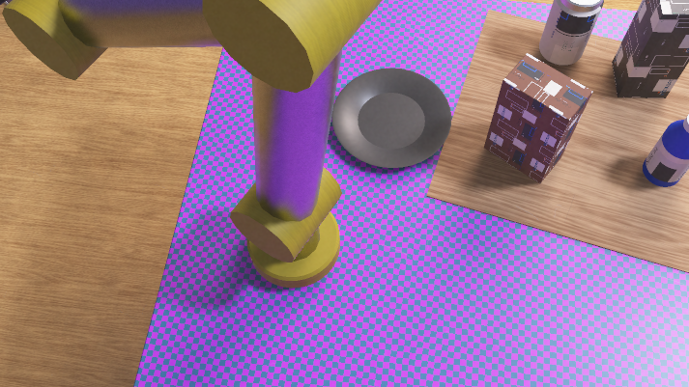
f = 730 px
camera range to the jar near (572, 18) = 1.064 metres
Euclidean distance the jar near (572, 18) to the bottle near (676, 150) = 0.242 metres
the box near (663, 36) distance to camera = 1.002 metres
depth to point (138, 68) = 1.938 metres
